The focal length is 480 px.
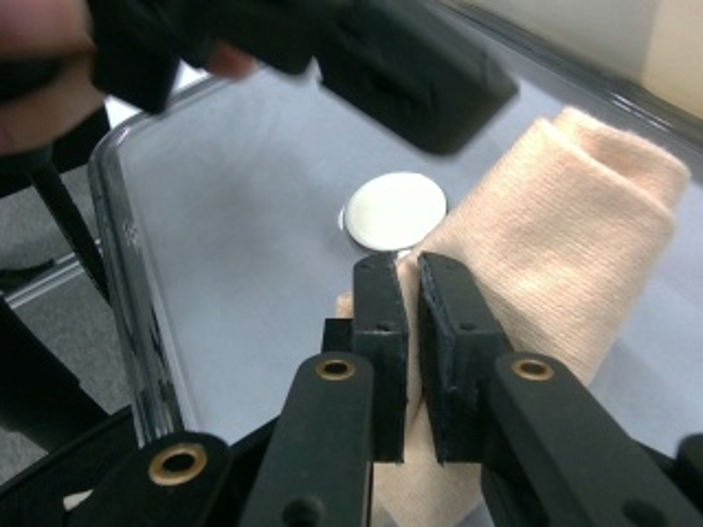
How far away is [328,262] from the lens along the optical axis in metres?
0.165

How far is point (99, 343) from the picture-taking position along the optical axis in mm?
1070

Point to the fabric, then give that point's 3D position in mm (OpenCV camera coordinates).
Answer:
[561, 207], at (34, -9, 76)

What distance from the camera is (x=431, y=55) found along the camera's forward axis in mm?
95

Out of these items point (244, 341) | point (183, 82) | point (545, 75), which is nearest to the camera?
point (244, 341)

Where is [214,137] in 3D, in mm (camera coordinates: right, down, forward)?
(-65, -60, 229)

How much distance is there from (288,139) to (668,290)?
0.157m

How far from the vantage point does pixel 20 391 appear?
35.2 cm

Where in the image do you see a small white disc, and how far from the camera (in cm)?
[396,207], 16.5 cm

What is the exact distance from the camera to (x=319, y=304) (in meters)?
0.155

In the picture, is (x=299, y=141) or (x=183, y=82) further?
(x=183, y=82)

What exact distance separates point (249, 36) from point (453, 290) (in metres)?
0.056

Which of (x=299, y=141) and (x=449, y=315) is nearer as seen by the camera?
(x=449, y=315)

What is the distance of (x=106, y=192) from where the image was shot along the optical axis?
22.1 centimetres

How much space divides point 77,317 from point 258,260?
114.8 cm

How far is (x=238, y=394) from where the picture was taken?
14.3 centimetres

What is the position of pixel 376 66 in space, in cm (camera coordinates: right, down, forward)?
(0.5, -4.0, 9.7)

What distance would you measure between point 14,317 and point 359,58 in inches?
13.48

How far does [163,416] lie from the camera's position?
14.3 centimetres
